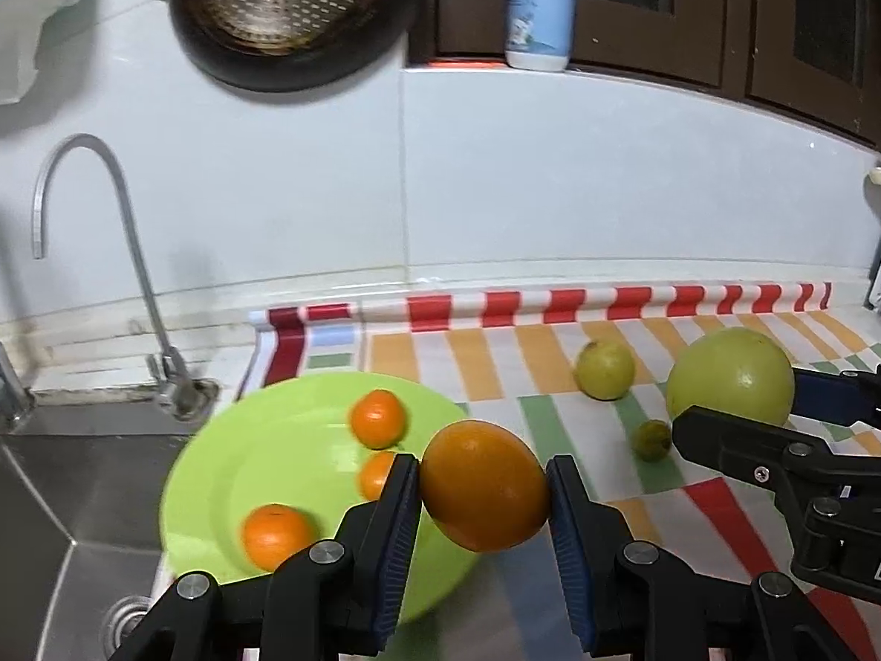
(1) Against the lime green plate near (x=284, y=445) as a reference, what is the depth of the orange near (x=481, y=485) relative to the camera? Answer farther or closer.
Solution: closer
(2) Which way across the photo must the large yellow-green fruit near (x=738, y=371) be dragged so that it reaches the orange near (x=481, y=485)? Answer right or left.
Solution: left
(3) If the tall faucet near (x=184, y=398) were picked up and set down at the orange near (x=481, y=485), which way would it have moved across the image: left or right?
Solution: right
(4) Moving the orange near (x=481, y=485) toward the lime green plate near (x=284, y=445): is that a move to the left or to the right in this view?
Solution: left
